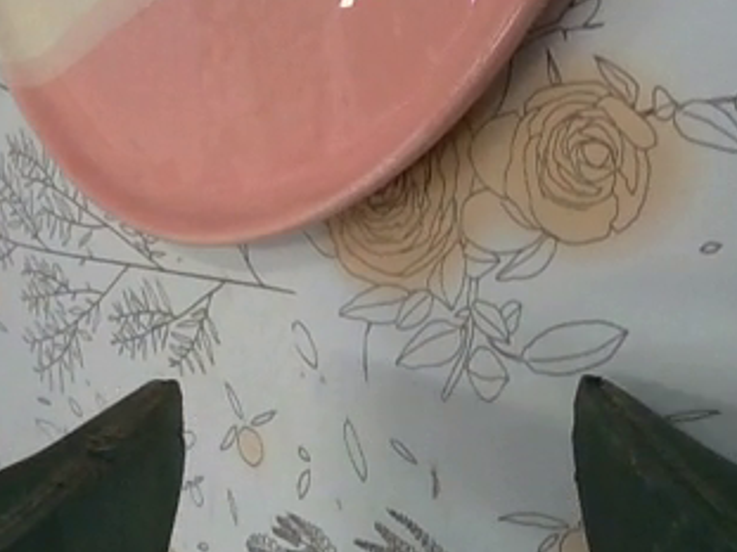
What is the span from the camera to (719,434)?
0.137 meters

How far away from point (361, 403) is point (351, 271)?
27 millimetres

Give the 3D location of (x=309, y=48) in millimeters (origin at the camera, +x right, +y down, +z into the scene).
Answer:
(-11, -43, 175)

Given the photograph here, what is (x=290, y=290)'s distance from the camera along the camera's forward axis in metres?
0.200

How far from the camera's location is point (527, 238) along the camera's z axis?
15.7 cm

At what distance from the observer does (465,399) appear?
0.170m

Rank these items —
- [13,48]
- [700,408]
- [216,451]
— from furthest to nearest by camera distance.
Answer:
1. [13,48]
2. [216,451]
3. [700,408]

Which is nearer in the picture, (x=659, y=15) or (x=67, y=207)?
(x=659, y=15)

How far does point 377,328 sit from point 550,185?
4.9 centimetres

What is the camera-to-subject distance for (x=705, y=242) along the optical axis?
0.135 meters

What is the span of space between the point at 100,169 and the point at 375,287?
83mm

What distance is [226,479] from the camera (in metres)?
0.224

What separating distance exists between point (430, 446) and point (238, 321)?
0.195 ft

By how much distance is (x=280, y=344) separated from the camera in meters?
0.204

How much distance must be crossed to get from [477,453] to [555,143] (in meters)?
0.058

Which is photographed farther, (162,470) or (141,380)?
(141,380)

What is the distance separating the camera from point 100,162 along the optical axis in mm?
225

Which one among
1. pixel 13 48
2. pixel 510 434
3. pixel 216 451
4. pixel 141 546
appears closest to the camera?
pixel 141 546

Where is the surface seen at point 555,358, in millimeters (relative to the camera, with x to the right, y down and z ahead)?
(31, 14, 156)

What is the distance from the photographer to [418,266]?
17.4cm

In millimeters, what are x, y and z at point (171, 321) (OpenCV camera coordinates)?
(-49, 11, 232)

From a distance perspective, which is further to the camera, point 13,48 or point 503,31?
point 13,48

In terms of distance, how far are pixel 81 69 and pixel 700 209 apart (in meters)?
0.157
